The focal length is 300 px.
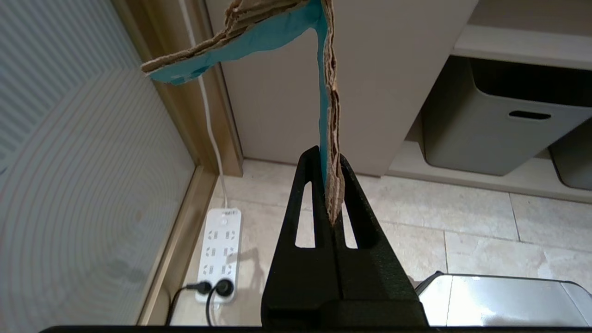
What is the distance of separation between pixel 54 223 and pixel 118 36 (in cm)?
25.6

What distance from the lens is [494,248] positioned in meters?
0.76

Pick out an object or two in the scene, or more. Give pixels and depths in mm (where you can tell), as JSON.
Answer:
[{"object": "trash scrap", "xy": [329, 111]}, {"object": "power strip", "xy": [221, 251], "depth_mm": 713}]

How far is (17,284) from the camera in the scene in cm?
31.8

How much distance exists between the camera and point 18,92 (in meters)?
0.29

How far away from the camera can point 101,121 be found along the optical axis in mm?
401

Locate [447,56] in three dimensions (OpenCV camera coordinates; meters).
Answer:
(0.250, -0.185, 0.489)

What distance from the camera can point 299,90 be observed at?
0.60 m

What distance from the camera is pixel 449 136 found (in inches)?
27.96

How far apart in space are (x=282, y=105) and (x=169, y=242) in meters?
0.38

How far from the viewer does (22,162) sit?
0.30 m

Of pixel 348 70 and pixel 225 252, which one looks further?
pixel 225 252

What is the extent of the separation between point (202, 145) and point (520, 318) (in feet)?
2.25

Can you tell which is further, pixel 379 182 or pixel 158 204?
pixel 379 182

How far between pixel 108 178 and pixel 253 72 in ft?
1.03

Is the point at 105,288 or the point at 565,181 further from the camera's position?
the point at 565,181

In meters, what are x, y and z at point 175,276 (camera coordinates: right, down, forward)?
(-0.267, 0.241, 0.675)

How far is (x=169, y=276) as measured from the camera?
63.7 cm
